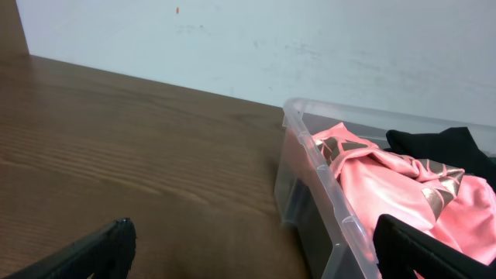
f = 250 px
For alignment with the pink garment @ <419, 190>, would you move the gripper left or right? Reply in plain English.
The lateral correction needed for the pink garment @ <419, 190> is to the right.
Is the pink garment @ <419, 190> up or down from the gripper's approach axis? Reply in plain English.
In the gripper's own frame, the vertical direction toward the pink garment @ <419, 190> is down.
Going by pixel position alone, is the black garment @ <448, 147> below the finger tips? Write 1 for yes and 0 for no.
0.
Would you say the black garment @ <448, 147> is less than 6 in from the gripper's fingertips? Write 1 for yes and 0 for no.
0
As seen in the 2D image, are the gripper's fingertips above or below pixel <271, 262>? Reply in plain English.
The gripper's fingertips appear above pixel <271, 262> in the 2D image.
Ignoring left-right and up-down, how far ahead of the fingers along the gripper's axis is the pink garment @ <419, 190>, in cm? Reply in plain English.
In the gripper's forward direction, the gap from the tips to the pink garment @ <419, 190> measures 6.5 cm.
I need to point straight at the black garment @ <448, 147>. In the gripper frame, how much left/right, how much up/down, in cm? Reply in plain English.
Aligning the claw with the black garment @ <448, 147> in the end effector's frame takes 22.4 cm right and 5.9 cm down.
